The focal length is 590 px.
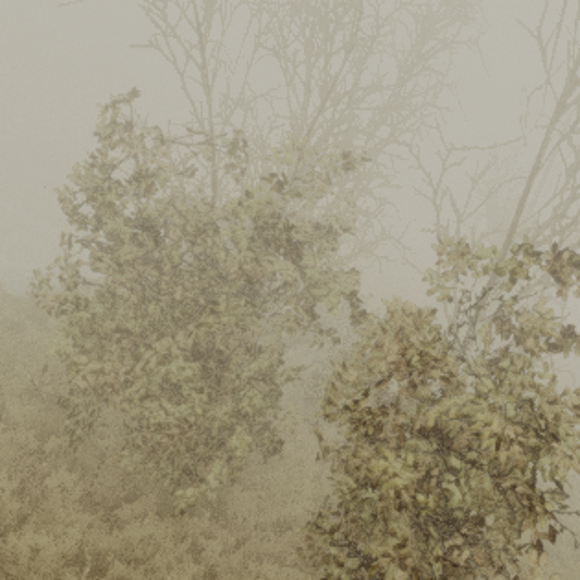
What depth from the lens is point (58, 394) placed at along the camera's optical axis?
1137 cm

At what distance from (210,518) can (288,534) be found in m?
1.44

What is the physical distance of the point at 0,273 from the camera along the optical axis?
17.8 meters

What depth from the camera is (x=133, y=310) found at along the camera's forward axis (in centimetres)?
891

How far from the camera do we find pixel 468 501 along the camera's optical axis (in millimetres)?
4526

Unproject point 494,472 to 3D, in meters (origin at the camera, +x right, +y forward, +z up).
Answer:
(1.72, 4.79, -1.50)

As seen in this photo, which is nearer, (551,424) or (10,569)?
(551,424)

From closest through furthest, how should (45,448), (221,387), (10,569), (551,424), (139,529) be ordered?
(551,424)
(10,569)
(139,529)
(221,387)
(45,448)

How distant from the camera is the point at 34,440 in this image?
10.3 metres

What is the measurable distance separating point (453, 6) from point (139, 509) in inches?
572

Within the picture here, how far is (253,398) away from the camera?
911 centimetres

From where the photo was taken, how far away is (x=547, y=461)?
13.4 feet

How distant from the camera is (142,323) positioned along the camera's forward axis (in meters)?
9.25

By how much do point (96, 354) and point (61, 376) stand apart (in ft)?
9.76

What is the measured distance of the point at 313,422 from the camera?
45.4ft

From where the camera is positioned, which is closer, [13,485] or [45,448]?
[13,485]

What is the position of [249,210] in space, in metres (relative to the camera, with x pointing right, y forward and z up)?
(-0.45, 7.93, 1.07)

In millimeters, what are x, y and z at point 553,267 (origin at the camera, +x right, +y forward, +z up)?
(2566, 5332, 211)

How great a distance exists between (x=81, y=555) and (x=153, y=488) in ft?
5.69

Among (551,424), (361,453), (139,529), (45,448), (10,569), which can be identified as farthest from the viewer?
(45,448)
